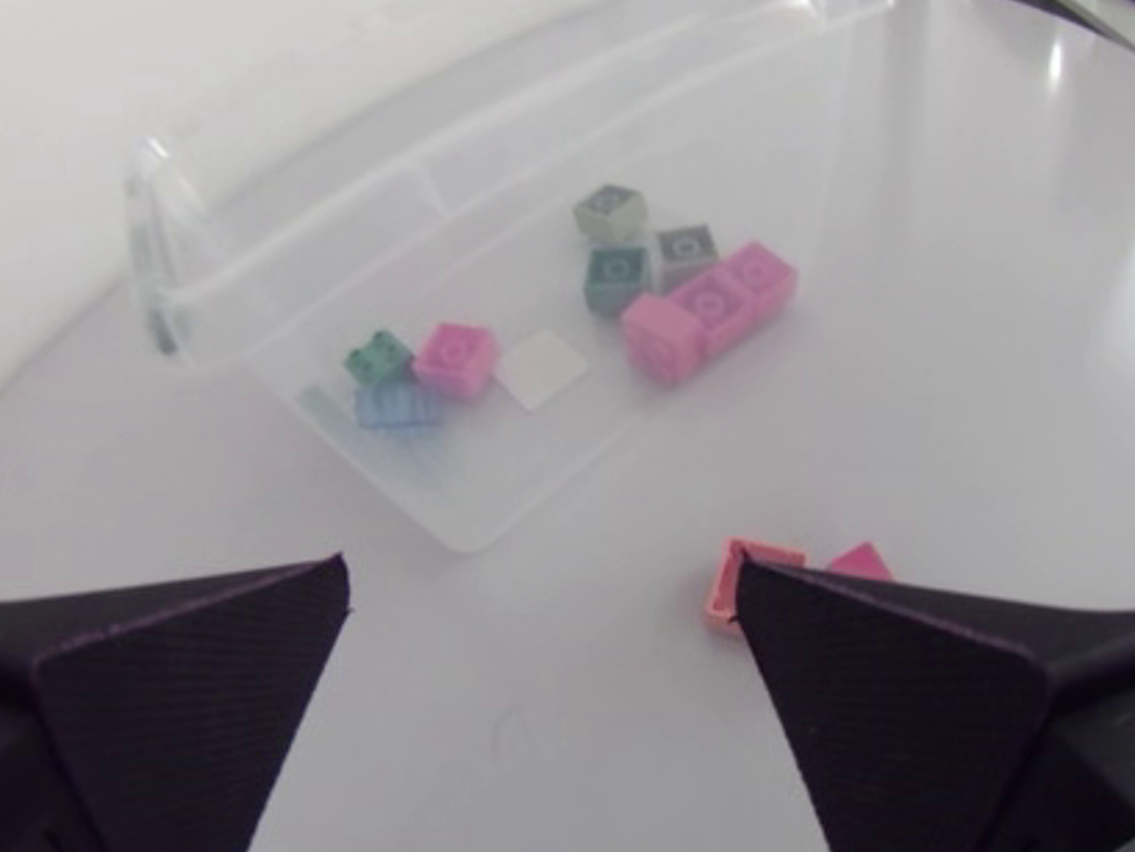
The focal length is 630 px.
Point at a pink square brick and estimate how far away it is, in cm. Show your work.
Pixel: (459, 359)
Endpoints: (440, 393), (473, 328)
Apparent size = sqrt((473 - 440)^2 + (393 - 328)^2) = 73 px
Actual size ≈ 2.2 cm
Distance = focal length * actual size / apparent size = 630 * 2.2 / 73 = 19.0 cm
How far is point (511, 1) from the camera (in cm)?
62.2
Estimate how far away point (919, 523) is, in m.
0.226
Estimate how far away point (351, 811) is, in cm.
20.5
